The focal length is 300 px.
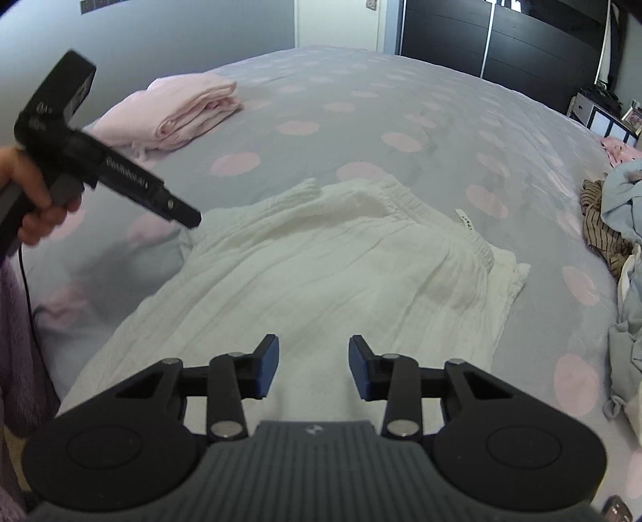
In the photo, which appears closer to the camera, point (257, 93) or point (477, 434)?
point (477, 434)

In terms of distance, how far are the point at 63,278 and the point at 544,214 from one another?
0.69 meters

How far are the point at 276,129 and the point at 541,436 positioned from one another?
556 millimetres

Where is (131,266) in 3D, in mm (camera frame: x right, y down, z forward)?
(-212, -3, 289)

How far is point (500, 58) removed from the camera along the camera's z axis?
1.43m

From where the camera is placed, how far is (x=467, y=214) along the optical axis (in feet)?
1.17

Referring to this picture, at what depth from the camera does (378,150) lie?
453 millimetres

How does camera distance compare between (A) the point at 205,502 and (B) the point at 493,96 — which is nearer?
(A) the point at 205,502

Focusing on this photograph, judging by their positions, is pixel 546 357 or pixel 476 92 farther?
pixel 476 92

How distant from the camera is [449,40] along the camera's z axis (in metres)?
1.56

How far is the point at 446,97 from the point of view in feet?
2.34

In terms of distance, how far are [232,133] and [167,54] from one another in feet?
5.05

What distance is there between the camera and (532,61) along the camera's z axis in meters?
1.29

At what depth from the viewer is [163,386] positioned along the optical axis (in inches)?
2.69

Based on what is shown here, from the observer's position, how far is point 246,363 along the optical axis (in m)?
0.09

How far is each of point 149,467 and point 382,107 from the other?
0.71 metres

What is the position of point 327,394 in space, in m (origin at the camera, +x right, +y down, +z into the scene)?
(0.005, 0.089, 0.198)
